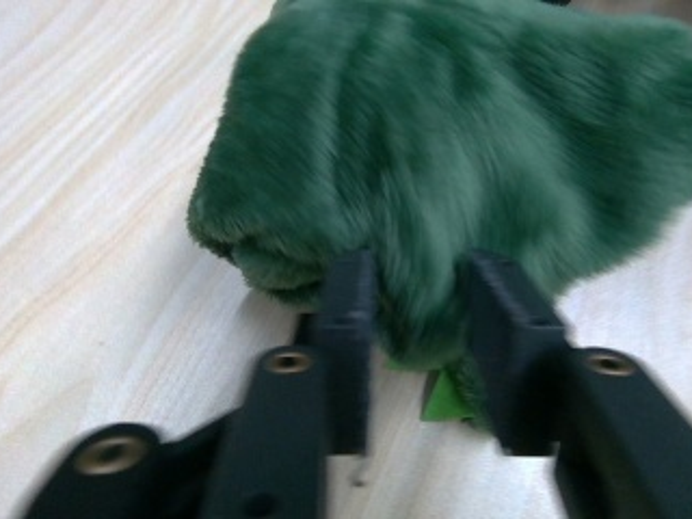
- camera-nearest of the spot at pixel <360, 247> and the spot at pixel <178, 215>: spot at pixel <360, 247>
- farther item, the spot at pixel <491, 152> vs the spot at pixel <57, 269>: spot at pixel <57, 269>
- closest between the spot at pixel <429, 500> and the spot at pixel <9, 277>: spot at pixel <429, 500>
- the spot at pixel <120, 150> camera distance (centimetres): 18.5
